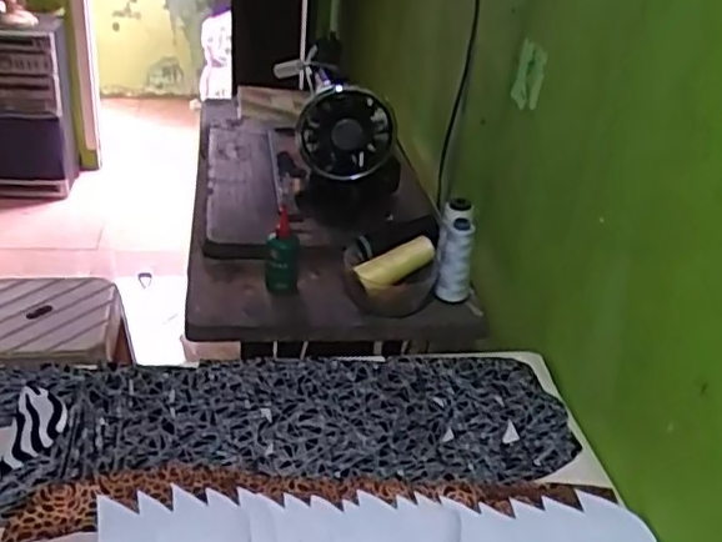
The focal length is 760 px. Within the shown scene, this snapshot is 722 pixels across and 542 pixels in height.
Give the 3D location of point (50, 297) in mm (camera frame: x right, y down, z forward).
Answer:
(-639, 55, 1569)

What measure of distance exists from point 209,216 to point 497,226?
0.451 m

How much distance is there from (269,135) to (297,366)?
721mm

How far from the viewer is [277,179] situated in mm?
1322

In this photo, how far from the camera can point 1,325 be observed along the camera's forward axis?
1497mm

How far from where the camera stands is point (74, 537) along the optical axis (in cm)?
65.7

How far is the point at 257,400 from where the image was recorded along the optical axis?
812mm

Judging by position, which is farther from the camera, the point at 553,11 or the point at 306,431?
the point at 553,11

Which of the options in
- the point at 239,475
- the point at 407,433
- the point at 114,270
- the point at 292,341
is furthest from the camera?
the point at 114,270

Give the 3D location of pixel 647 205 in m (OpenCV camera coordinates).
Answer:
(0.278, -0.063, 0.738)

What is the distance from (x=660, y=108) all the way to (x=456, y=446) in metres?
0.387

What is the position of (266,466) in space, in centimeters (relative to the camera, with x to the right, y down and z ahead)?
(-9.1, 18.9, 73.8)

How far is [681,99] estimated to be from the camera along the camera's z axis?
689 millimetres

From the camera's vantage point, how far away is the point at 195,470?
0.719 m

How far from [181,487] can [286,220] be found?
531 mm

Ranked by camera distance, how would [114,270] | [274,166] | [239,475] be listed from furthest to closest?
1. [114,270]
2. [274,166]
3. [239,475]

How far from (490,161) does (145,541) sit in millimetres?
753

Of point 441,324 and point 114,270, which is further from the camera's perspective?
point 114,270

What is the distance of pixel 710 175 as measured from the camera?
646 millimetres

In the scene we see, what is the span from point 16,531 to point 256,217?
62.0 centimetres

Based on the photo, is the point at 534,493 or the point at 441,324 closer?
the point at 534,493

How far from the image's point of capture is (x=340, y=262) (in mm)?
1087

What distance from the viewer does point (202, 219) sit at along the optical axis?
3.948 feet
